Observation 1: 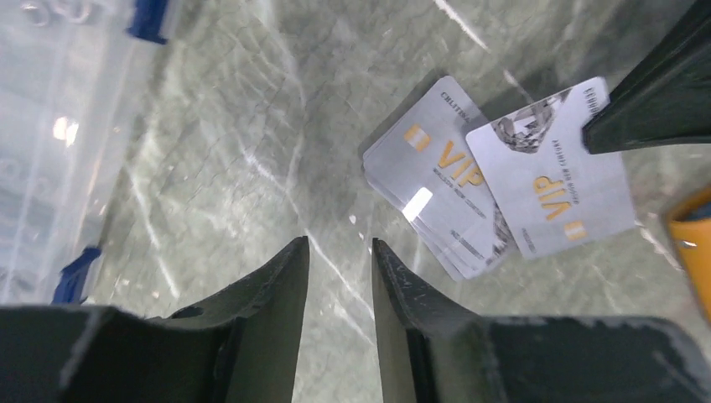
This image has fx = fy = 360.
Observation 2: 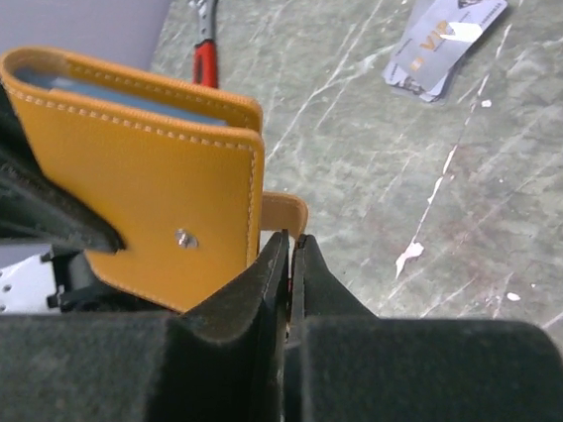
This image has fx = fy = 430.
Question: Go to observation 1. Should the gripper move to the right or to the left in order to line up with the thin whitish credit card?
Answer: right

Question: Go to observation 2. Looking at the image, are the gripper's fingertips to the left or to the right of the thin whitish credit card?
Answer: left

